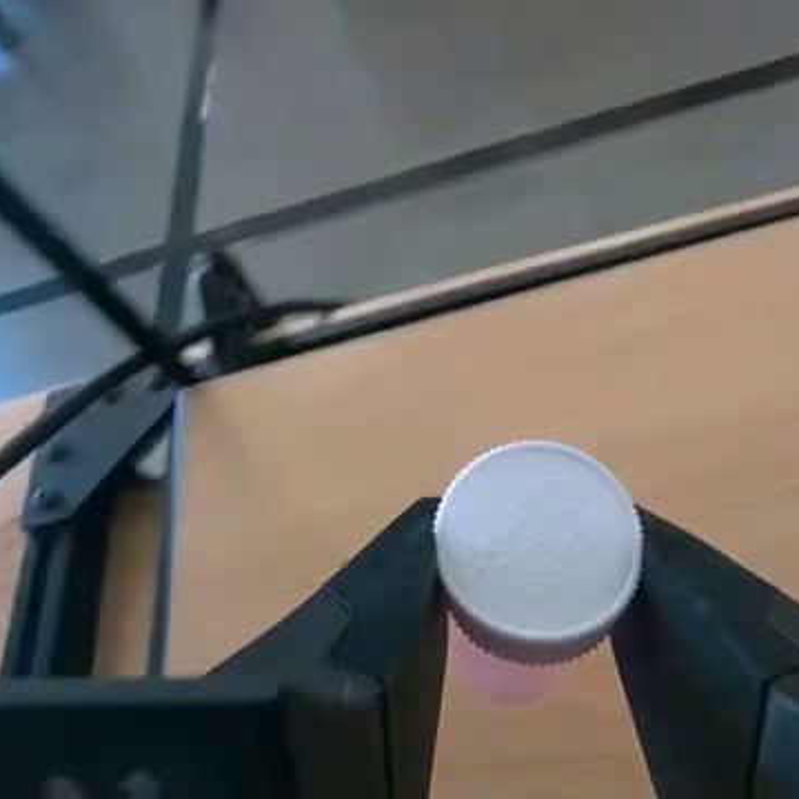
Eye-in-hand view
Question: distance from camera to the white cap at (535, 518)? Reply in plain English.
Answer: The depth is 9.1 cm.

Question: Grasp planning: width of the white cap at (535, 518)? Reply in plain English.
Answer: Around 2.5 cm across.

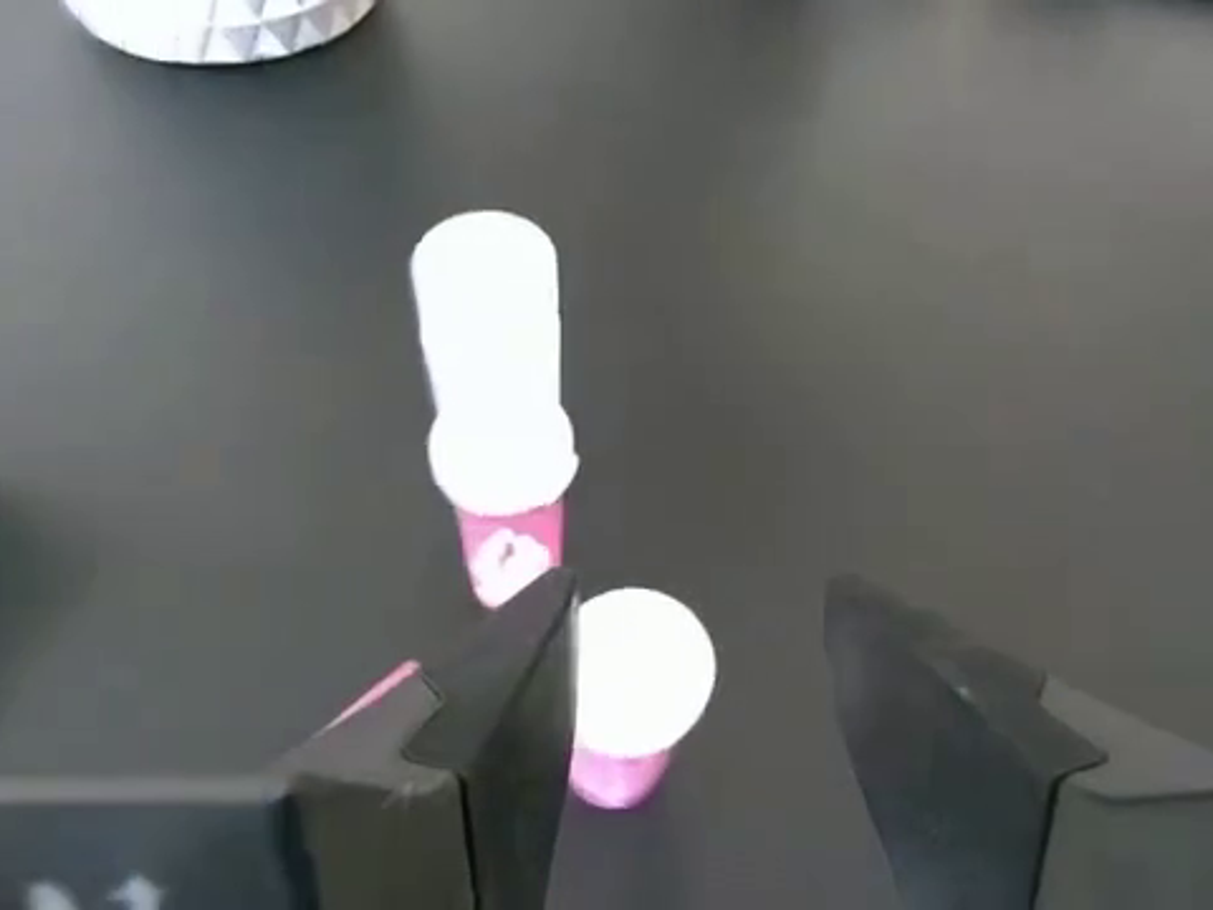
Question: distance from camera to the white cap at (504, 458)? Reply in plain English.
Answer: The depth is 15.2 cm.

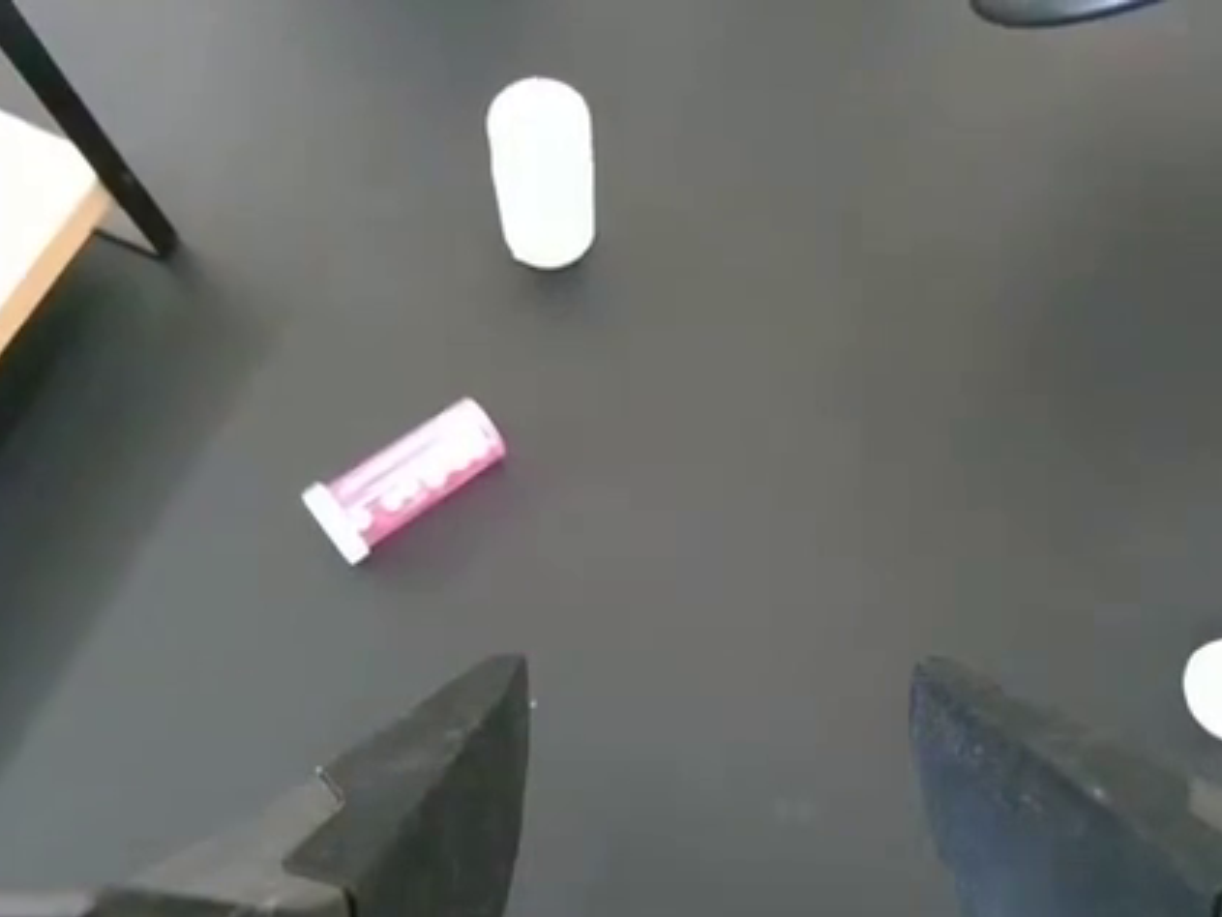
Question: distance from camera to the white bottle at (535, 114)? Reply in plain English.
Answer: The depth is 28.8 cm.

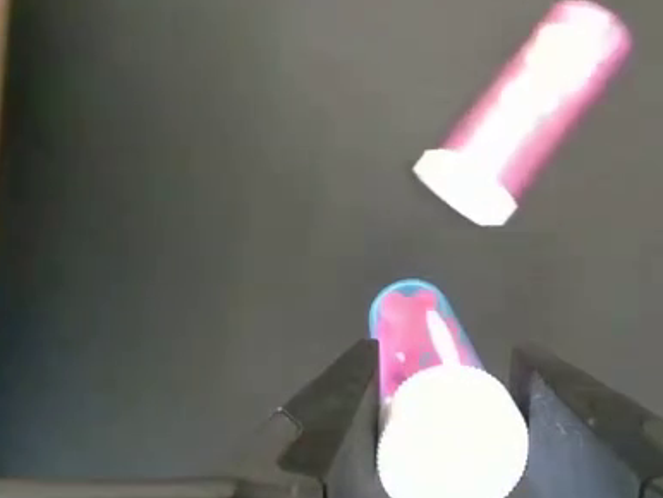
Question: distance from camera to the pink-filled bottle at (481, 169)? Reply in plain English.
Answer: The depth is 15.2 cm.

